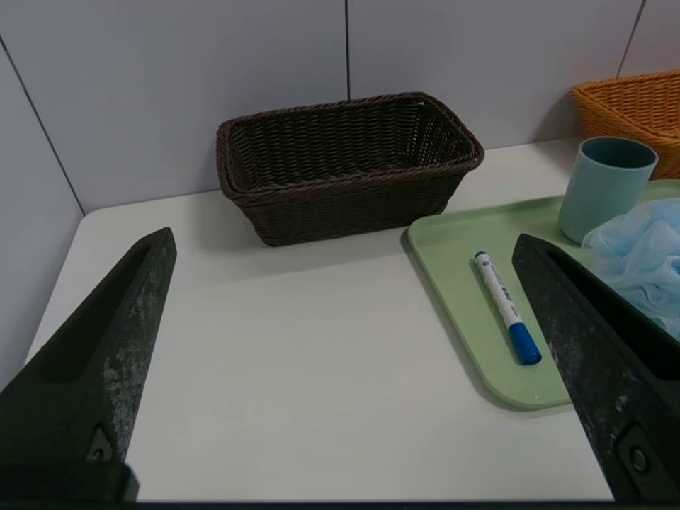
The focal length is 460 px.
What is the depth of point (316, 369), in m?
0.42
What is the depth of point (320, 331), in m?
0.46
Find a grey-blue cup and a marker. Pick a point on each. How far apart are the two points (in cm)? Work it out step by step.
Grey-blue cup: pixel (618, 176), depth ≈ 44.1 cm
Marker: pixel (521, 338), depth ≈ 40.7 cm
Gap across the image ≈ 18.9 cm
Depth gap = 44.1 − 40.7 = 3.4 cm
Distance = √(gap across the image² + depth gap²) = √(18.9² + 3.4²) = 19.2 cm
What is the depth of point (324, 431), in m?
0.37
